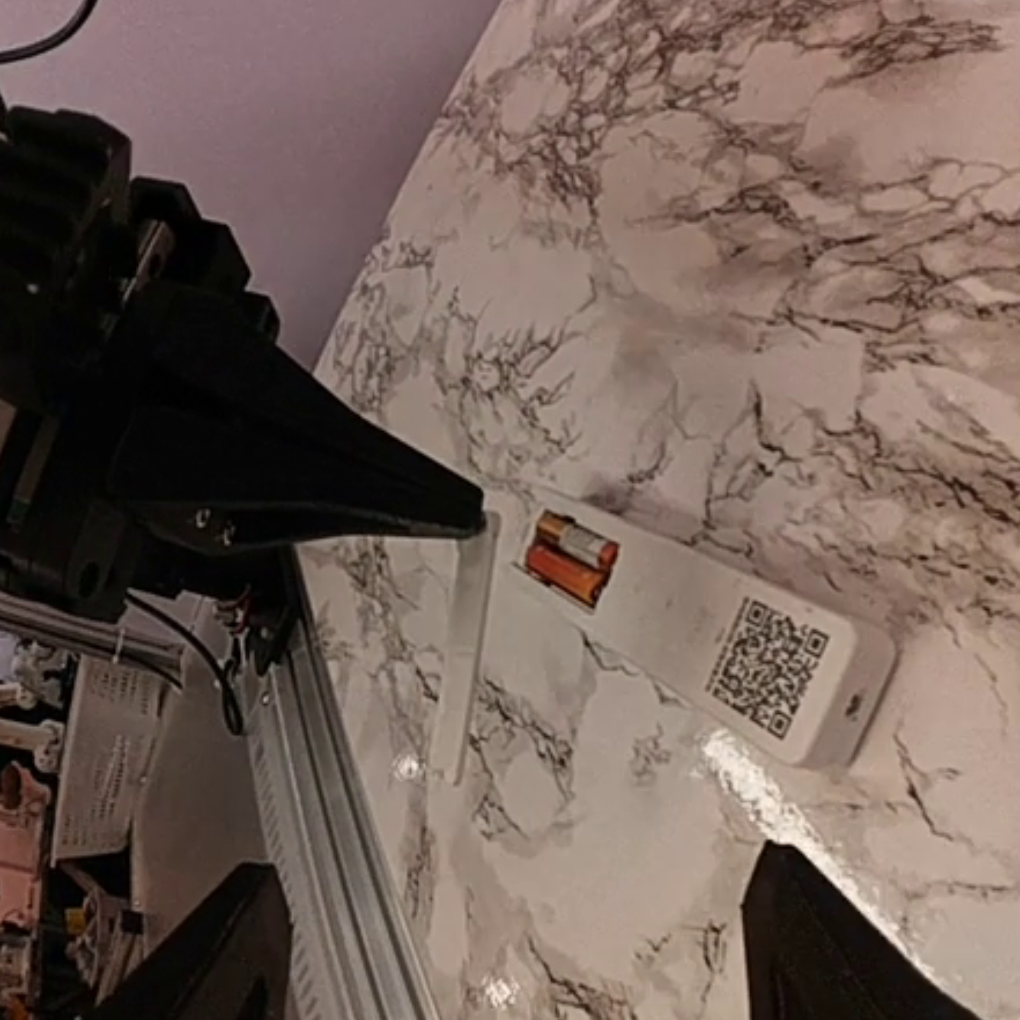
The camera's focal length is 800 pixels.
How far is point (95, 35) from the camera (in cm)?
56.1
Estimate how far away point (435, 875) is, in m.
0.296
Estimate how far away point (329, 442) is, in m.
0.165
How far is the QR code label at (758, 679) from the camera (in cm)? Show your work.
Real size ≈ 2.5 cm
Edges: (742, 716), (788, 617)
Size in the image = √((788 − 742)² + (716 − 617)²) = 109 px
Distance from the camera = focal length × real size ÷ size in the image = 800 × 2.5 ÷ 109 = 18.3 cm
